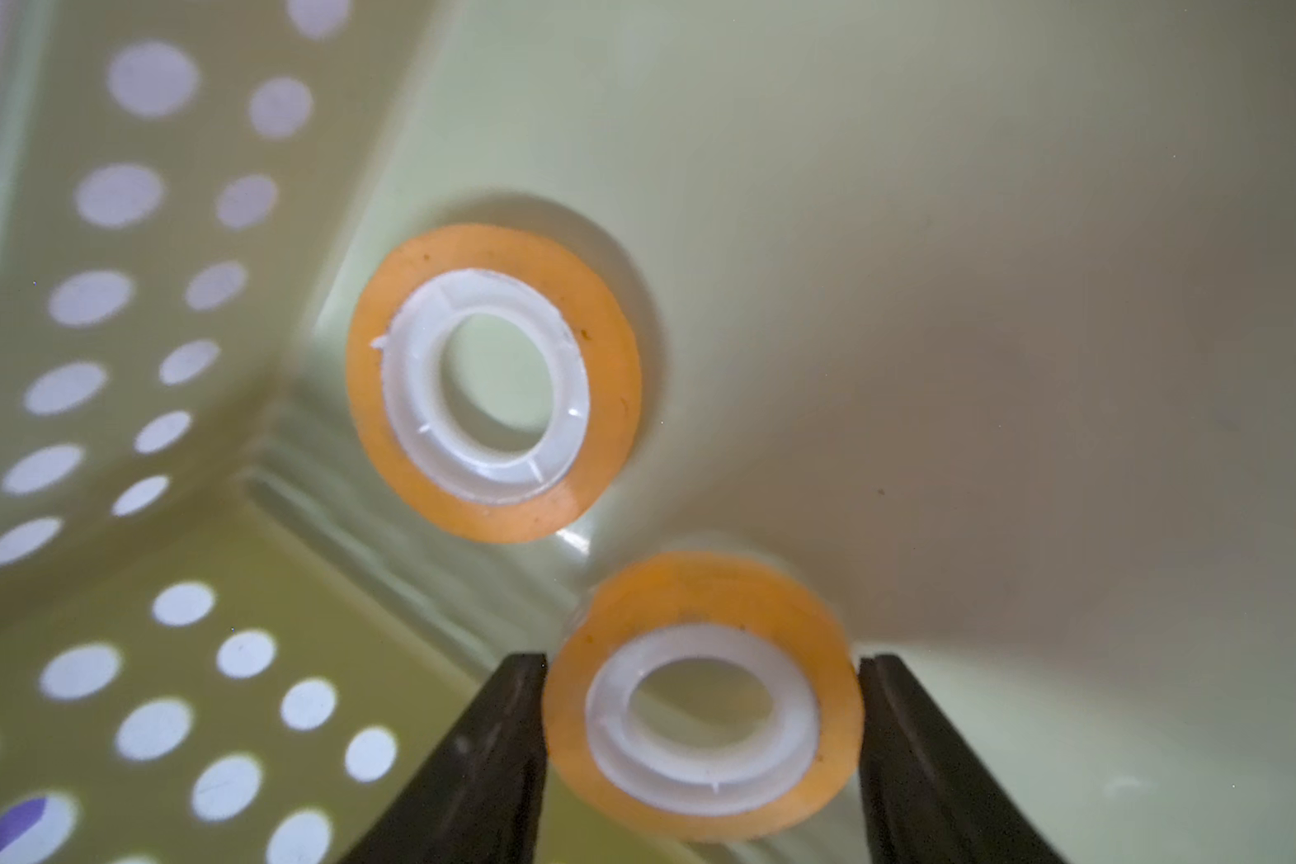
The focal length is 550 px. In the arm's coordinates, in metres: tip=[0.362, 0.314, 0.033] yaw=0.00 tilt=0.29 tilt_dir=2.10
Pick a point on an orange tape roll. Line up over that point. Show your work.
Orange tape roll: at (461, 271)
Where the gripper would land: (733, 613)
Offset right in the picture ≈ -0.048 m
Offset up in the picture ≈ 0.064 m
Picture right, in the arm's axes = (cos(yaw), sin(yaw)) = (cos(0.00), sin(0.00)) = (1.000, 0.000)
Picture up, in the arm's axes = (-sin(yaw), cos(yaw)) = (0.000, 1.000)
Move = offset right × picture right + offset up × picture up = -0.048 × (1.000, 0.000) + 0.064 × (0.000, 1.000) = (-0.048, 0.064) m
Target = tip + move = (0.362, 0.314) + (-0.048, 0.064) = (0.314, 0.378) m
Length of the move = √((-0.048)² + 0.064²) = 0.080 m
Lined up to begin with (within 0.02 m)? 0.080 ≥ 0.02, so no
